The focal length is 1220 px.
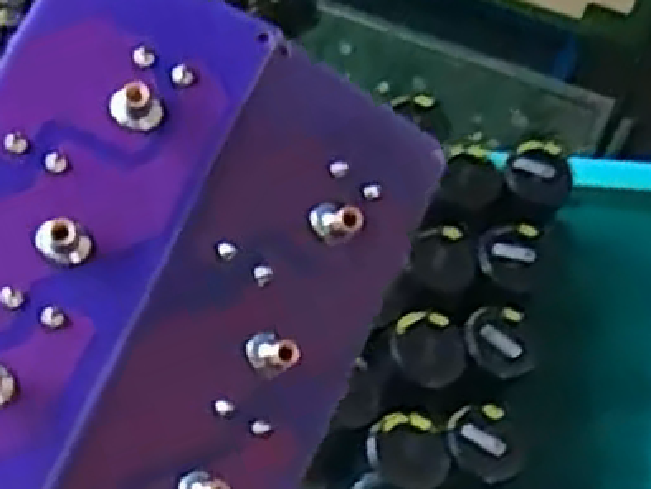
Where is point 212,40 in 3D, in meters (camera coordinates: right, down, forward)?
(-0.027, -0.048, 0.285)

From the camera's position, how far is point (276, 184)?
284mm

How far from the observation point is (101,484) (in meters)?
0.26

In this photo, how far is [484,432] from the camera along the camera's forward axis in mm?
494

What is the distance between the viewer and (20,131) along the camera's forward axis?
10.70 inches

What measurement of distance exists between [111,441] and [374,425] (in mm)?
237

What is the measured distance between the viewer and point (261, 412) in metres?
0.28

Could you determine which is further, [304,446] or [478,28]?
[478,28]

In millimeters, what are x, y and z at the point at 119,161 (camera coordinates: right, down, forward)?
(-46, -19, 274)

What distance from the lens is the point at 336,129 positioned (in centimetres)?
29.3

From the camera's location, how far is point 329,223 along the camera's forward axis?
0.946 ft

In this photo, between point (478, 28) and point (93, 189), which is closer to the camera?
point (93, 189)

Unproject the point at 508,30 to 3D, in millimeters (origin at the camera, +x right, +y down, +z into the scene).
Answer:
(238, -279, 1609)

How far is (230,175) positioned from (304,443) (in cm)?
6.4

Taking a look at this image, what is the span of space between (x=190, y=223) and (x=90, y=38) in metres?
0.05

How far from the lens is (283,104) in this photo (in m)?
0.29

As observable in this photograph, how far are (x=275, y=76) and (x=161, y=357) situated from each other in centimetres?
7.2

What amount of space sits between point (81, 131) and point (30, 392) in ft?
0.20

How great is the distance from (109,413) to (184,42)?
0.290ft

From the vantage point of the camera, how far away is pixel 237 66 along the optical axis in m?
0.28
